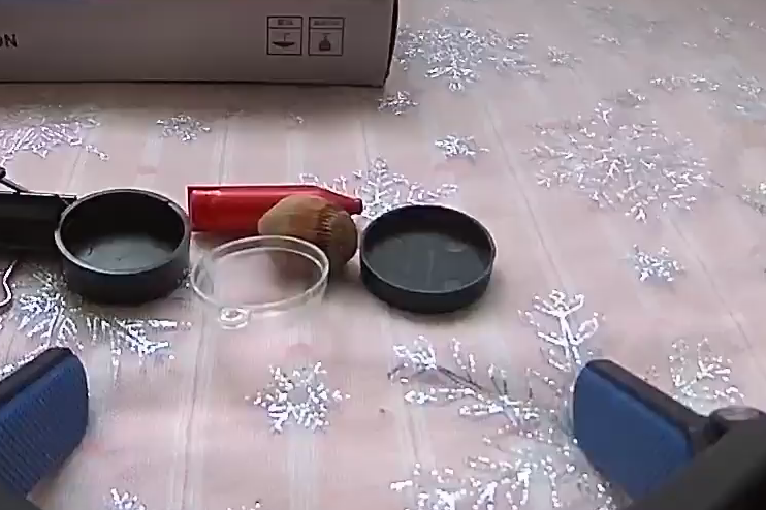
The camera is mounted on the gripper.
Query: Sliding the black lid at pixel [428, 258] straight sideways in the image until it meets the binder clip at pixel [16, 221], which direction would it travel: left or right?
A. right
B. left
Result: B.
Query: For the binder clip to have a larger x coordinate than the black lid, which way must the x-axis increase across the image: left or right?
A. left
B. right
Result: A.
